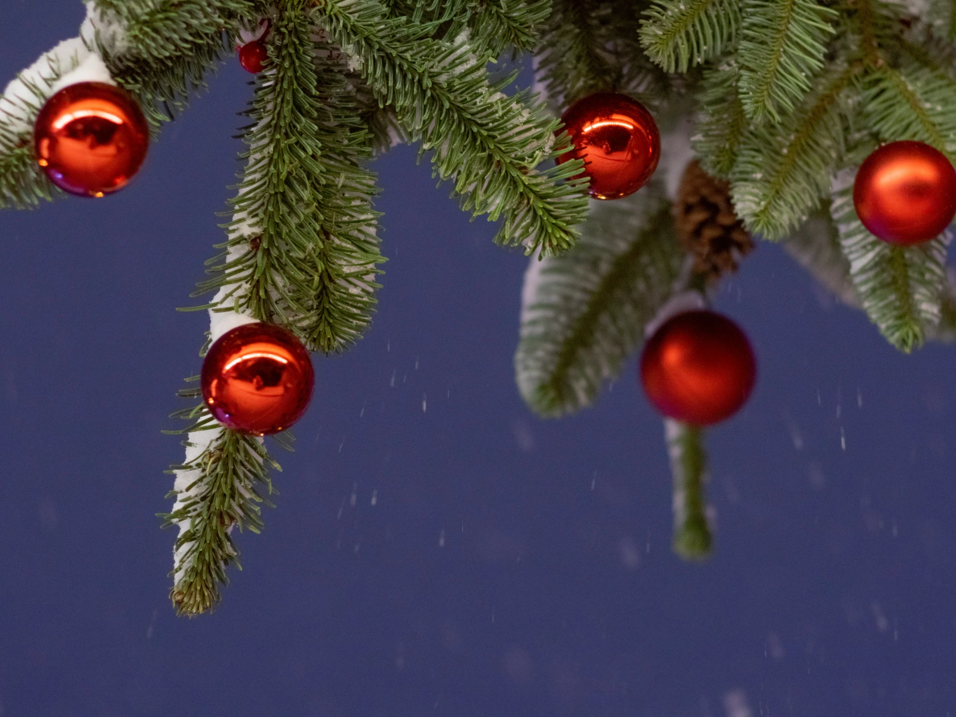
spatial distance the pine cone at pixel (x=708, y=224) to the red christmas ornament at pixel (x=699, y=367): 9 centimetres
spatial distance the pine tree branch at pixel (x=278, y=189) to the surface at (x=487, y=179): 8 centimetres
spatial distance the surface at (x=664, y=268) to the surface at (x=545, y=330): 7 centimetres
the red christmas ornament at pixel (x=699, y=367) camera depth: 86 centimetres
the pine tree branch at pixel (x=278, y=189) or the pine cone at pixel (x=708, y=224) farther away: the pine cone
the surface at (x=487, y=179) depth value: 61 centimetres
